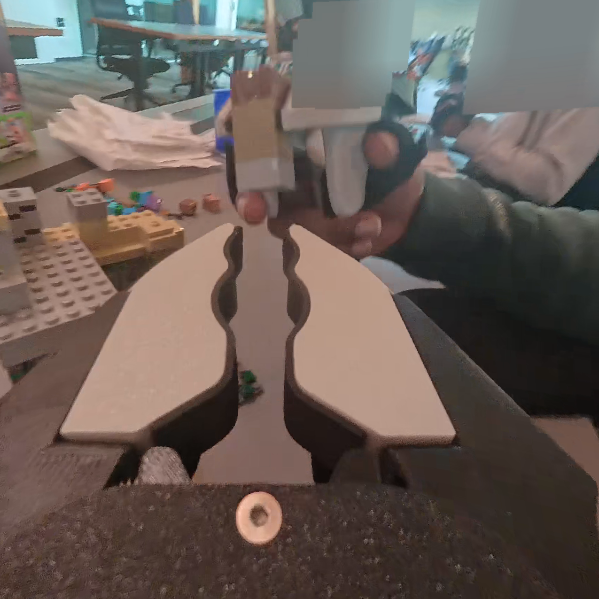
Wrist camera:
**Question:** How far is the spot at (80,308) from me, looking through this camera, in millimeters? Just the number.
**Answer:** 153

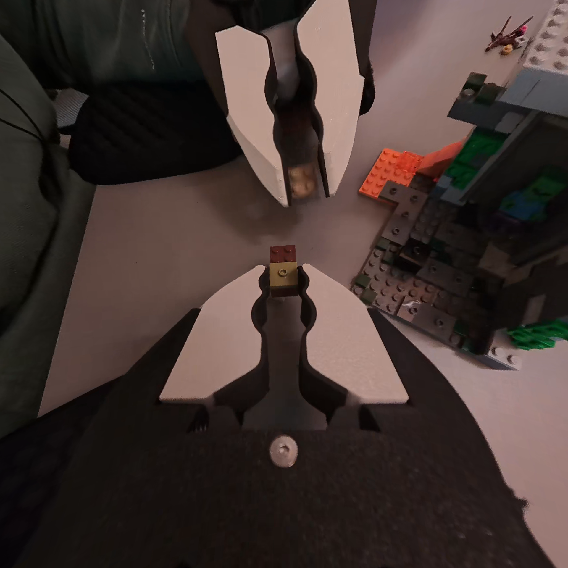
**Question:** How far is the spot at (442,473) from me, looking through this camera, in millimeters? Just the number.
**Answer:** 47

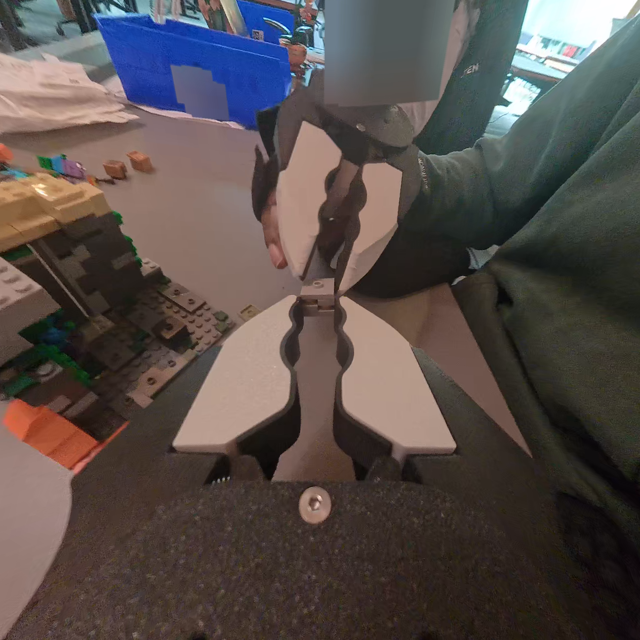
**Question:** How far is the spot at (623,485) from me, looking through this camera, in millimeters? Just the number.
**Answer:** 159

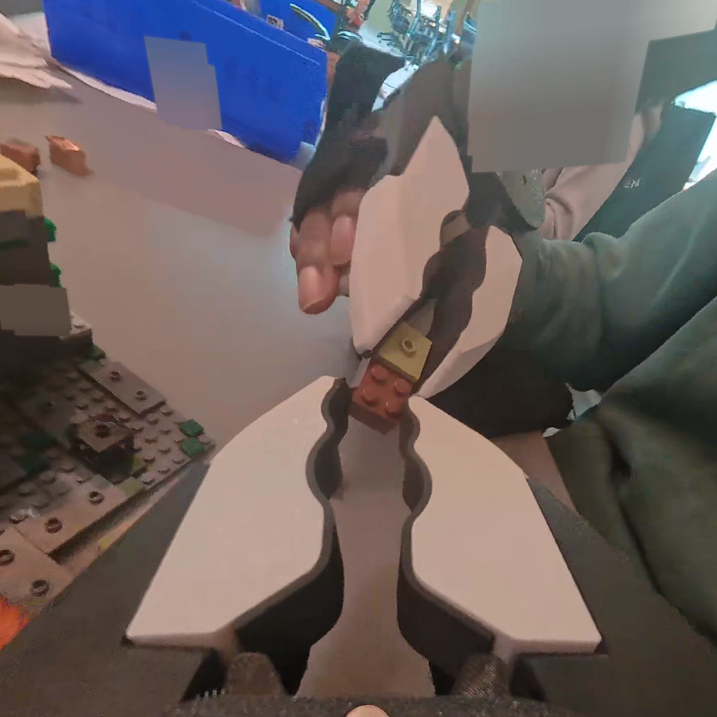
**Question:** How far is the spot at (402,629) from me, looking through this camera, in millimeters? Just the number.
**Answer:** 70

